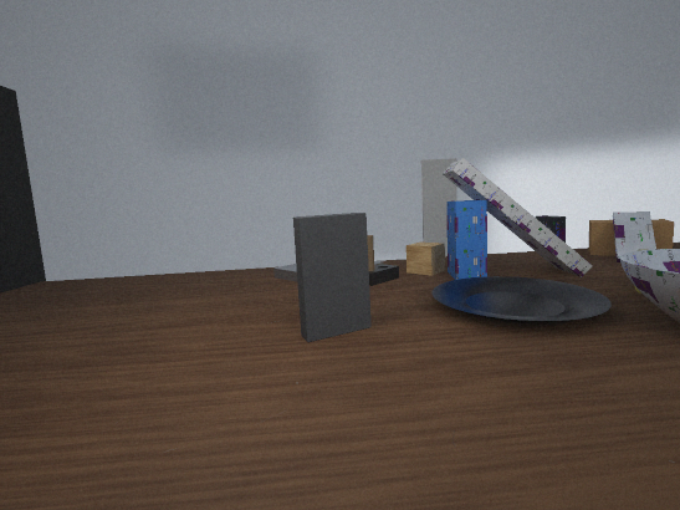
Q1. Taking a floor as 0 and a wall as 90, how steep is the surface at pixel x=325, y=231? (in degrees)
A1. 90

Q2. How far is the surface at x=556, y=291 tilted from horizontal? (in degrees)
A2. 18

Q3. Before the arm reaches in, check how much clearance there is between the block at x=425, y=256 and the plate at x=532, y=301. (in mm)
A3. 94

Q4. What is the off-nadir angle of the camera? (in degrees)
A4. 81

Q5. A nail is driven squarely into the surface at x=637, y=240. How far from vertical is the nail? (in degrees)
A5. 41

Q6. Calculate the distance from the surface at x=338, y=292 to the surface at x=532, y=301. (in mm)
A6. 227

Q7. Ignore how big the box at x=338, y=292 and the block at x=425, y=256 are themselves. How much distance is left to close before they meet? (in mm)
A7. 237

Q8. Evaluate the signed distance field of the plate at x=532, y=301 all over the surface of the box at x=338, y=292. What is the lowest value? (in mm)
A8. 80

